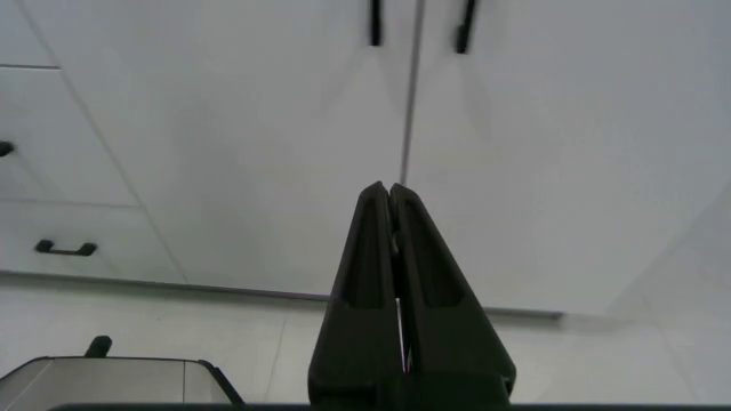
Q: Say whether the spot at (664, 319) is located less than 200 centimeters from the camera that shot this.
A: Yes.
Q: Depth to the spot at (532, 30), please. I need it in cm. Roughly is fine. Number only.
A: 33
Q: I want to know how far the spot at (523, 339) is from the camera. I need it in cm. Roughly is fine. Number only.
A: 72
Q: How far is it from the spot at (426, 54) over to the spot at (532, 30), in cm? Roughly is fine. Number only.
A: 9
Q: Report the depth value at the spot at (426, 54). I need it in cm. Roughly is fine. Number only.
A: 35
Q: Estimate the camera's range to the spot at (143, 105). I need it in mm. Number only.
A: 427
